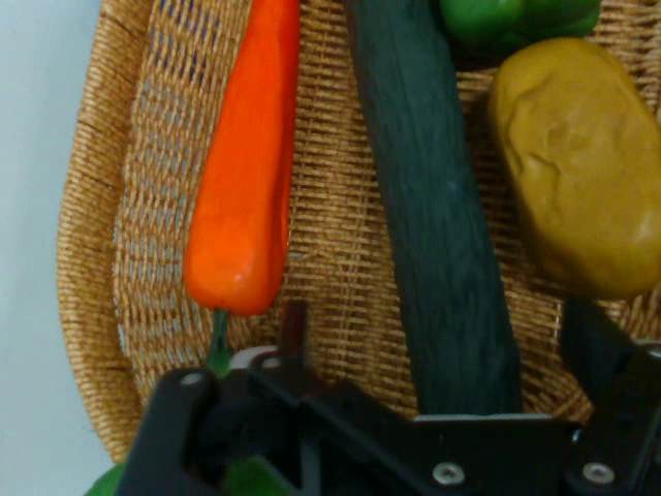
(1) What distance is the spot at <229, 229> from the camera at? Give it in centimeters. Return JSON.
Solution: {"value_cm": 25.1}
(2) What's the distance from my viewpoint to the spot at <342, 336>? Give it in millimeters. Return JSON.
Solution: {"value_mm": 276}
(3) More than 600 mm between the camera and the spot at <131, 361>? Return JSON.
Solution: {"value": false}
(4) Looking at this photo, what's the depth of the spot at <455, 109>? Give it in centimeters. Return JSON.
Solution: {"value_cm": 23.0}
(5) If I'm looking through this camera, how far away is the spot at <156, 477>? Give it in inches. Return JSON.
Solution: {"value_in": 4.0}
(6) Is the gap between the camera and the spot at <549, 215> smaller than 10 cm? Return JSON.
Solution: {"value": false}
